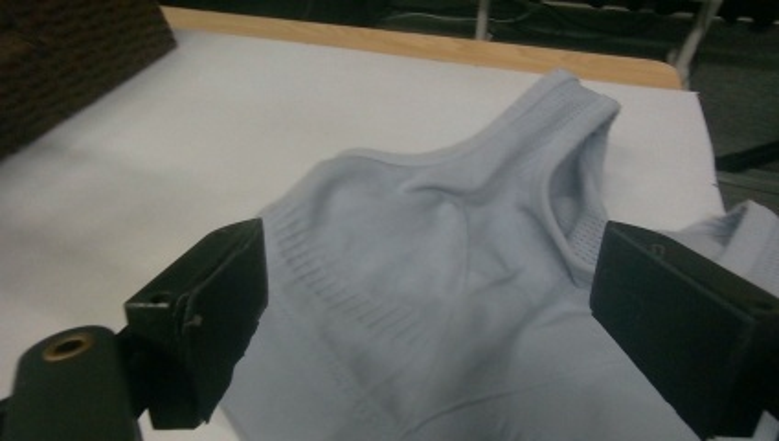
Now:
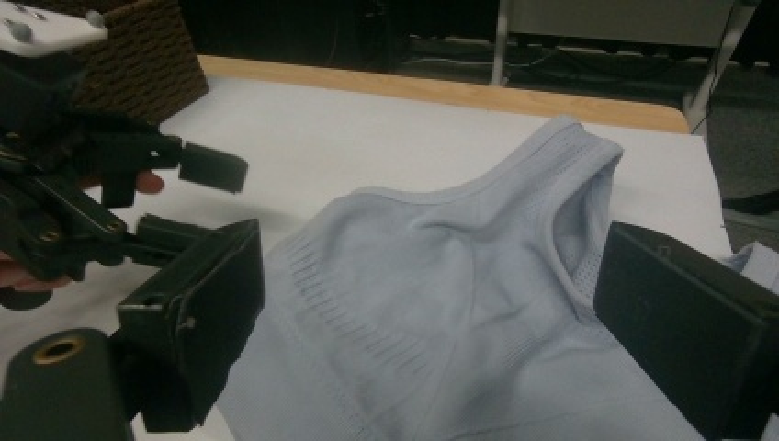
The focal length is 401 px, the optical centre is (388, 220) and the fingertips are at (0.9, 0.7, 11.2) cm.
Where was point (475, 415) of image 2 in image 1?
[473, 383]
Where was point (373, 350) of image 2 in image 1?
[366, 320]
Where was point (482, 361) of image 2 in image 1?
[478, 328]
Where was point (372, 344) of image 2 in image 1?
[364, 314]
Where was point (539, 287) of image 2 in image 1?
[534, 251]
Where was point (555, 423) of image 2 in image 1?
[553, 388]
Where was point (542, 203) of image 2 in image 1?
[538, 163]
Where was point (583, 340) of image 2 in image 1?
[579, 304]
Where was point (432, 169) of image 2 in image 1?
[420, 130]
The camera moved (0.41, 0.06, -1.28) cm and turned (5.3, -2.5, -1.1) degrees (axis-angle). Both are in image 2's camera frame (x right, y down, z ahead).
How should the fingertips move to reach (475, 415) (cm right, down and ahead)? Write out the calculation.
In image 1: (473, 383)
Lens distortion: small
With the camera's turn undone = (473, 383) rotated by (-5.3, 2.5, 1.1) degrees = (492, 432)
Shift in x = 492 - 475 = 17 px
Pixels from centre = 492 - 388 = 104 px
Depth = (focal length * move right - pixels from centre * move ahead) / shift = (401 * 0.41 - 104 * (-1.28)) / 17 = (164.41 - (-133.12)) / 17 = 297.53 / 17 = 17.5 cm
Right of the camera = (x - centre x) * depth / focal length = (475 - 388) * 17.5 / 401 = 3.8 cm
Down from the camera = (y - centre y) * depth / focal length = (415 - 220) * 17.5 / 401 = 8.5 cm
Offset = (right, down, depth) - fingertips = (3.8, 8.5, 17.5) - (0.9, 0.7, 11.2) = (2.9, 7.8, 6.3) cm
Between the fingers? no
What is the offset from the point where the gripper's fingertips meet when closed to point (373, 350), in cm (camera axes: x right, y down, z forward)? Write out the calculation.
In image 1: (366, 320)
Lens distortion: small
With the camera's turn undone = (366, 320) rotated by (-5.3, 2.5, 1.1) degrees = (381, 360)
Shift in y = 360 - 350 = 10 px
Pixels from centre = 360 - 220 = 140 px
Depth = (focal length * move down - pixels from centre * move ahead) / shift = (401 * 0.06 - 140 * (-1.28)) / 10 = (24.06 - (-179.2)) / 10 = 203.26 / 10 = 20.3 cm
Right of the camera = (x - centre x) * depth / focal length = (373 - 388) * 20.3 / 401 = -0.8 cm
Down from the camera = (y - centre y) * depth / focal length = (350 - 220) * 20.3 / 401 = 6.6 cm
Offset = (right, down, depth) - fingertips = (-0.8, 6.6, 20.3) - (0.9, 0.7, 11.2) = (-1.7, 5.9, 9.1) cm
Between the fingers? no
